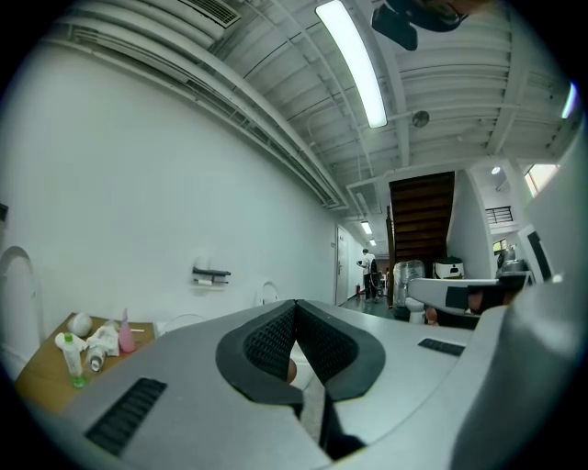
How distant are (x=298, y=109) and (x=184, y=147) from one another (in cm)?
138.6

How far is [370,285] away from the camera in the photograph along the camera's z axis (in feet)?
13.743

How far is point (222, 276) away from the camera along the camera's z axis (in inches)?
45.94

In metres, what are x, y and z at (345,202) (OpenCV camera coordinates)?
(1.099, -0.682, 2.844)

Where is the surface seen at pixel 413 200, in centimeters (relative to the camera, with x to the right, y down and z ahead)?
(257.4, -72.6, 242.0)

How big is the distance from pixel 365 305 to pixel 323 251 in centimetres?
233.1

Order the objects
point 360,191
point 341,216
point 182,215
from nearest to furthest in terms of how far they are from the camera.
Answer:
point 182,215
point 360,191
point 341,216

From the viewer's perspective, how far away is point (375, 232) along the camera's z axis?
4.796 m

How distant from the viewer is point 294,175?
231.0 centimetres

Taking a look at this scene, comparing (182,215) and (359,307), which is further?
(359,307)

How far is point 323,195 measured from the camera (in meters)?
2.814

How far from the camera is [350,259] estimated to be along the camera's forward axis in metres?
4.553

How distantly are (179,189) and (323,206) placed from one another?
2.777 meters

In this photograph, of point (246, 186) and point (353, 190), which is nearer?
point (246, 186)

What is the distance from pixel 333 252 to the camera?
3370 millimetres

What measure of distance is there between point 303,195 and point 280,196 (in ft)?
2.215

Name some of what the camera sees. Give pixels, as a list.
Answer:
- long ceiling tube lights (354, 65)

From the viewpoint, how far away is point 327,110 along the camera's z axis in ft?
4.503
